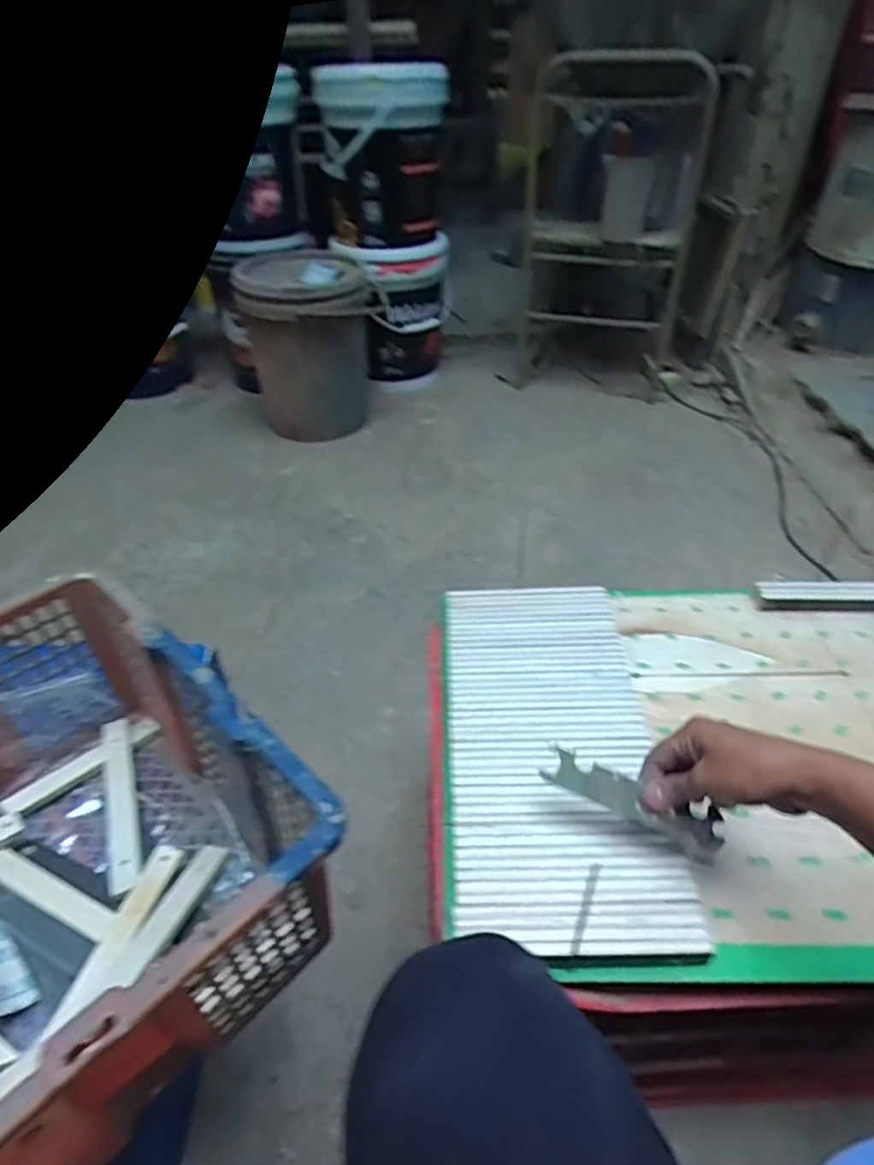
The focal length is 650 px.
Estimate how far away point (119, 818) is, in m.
0.546
